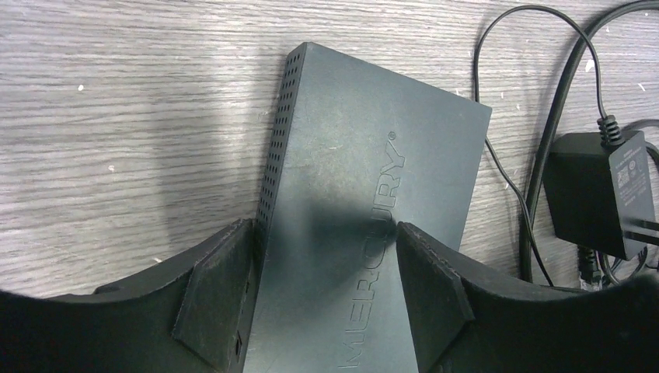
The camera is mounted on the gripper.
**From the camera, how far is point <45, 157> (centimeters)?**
~11.9 centimeters

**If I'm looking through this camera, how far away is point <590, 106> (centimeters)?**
~23.1 centimeters

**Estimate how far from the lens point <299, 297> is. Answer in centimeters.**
~13.7 centimeters

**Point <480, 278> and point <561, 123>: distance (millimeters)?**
~194 millimeters

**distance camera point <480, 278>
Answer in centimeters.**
~8.2 centimeters

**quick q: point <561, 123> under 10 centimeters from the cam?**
nope

